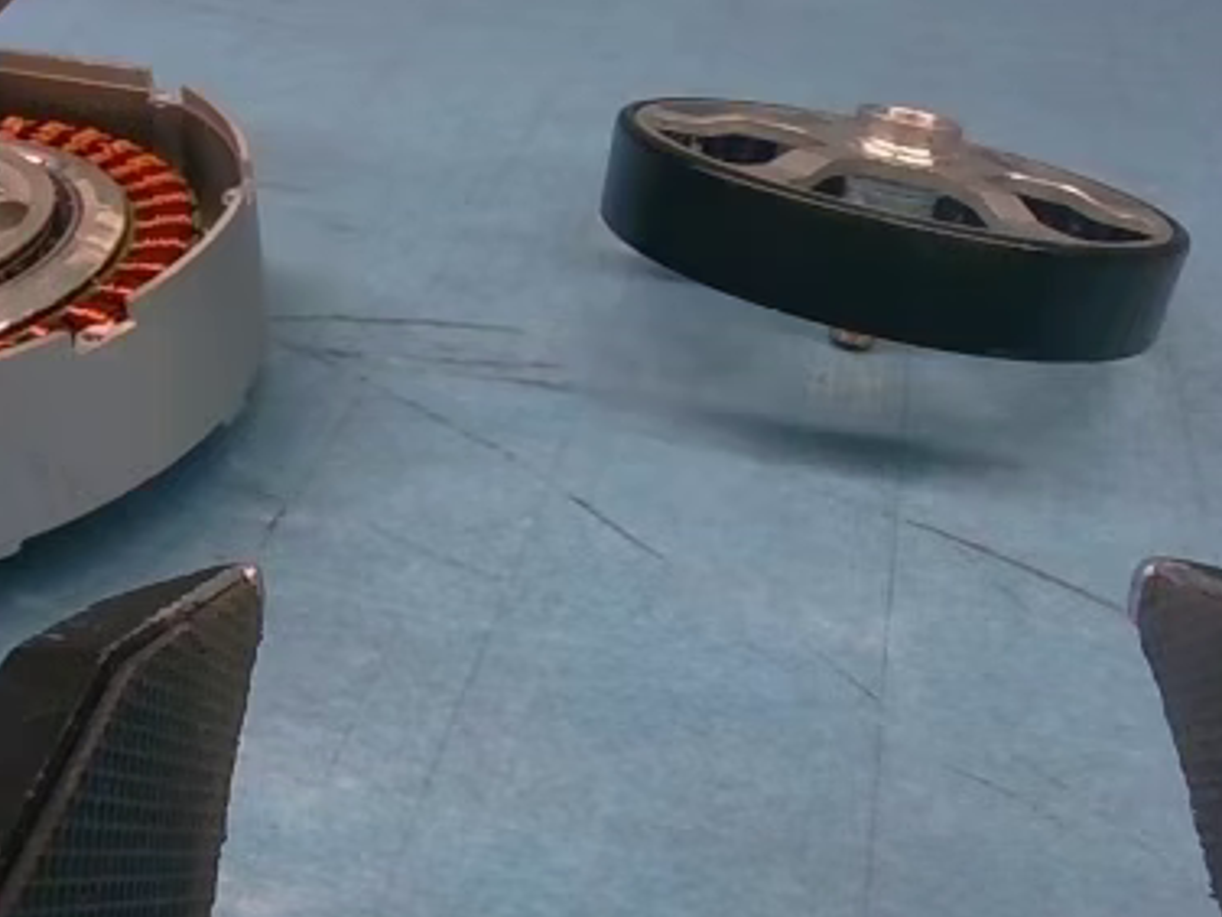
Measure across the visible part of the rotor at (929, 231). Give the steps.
Actual size ≈ 8.9 cm
Edge pixels: (601, 203), (1184, 253)
Size in pixels = √((1184 - 601)² + (253 - 203)²) = 585 px
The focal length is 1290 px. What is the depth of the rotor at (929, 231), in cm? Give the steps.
Depth = focal length × actual size / size in pixels = 1290 × 8.9 / 585 = 19.6 cm
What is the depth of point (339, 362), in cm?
21.1
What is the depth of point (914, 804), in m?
0.15
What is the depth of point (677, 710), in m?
0.16
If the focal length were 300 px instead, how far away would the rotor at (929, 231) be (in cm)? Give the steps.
Depth = focal length × actual size / size in pixels = 300 × 8.9 / 585 = 4.6 cm
